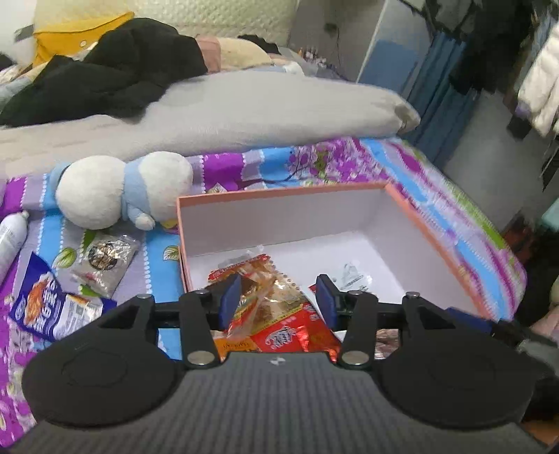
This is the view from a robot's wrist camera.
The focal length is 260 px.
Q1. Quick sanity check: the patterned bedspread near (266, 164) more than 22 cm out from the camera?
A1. Yes

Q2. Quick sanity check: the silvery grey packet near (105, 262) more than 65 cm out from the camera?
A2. No

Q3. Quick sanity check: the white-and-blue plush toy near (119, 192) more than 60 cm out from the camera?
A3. No

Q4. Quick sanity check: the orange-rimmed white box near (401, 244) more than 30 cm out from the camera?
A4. Yes

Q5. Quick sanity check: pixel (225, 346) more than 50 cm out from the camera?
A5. No

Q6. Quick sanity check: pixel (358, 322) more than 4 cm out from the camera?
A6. Yes

